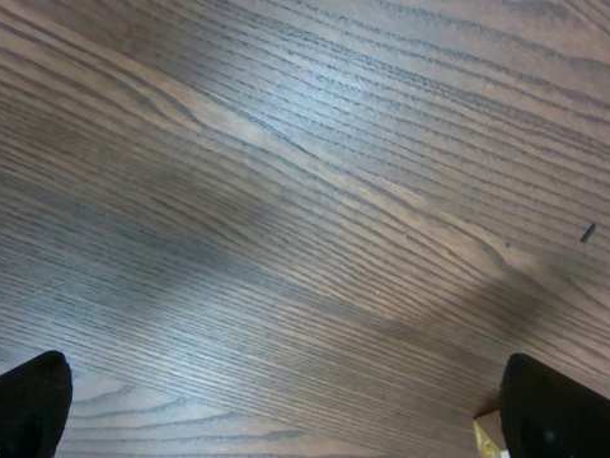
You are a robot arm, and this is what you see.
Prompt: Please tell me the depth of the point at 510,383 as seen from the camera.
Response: Close to 9.4 centimetres.

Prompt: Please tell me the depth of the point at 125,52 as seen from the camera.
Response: Close to 17.8 centimetres.

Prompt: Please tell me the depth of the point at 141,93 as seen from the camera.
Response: Close to 18.5 centimetres.

